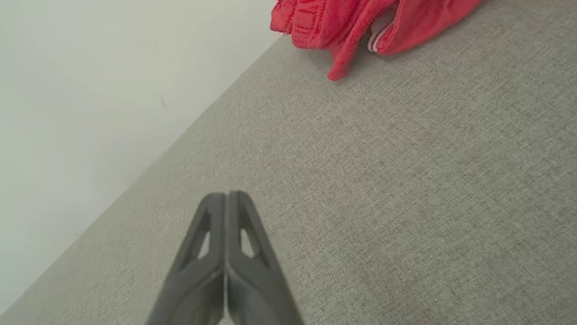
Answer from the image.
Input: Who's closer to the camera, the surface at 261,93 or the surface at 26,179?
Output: the surface at 261,93
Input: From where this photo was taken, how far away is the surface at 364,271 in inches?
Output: about 7.9 in
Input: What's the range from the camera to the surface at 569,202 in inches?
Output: about 6.5 in
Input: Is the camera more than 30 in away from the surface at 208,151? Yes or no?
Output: no
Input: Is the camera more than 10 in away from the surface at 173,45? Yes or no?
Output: yes
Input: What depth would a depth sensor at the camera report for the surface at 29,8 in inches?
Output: about 20.4 in
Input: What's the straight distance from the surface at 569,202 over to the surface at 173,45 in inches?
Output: about 20.8 in
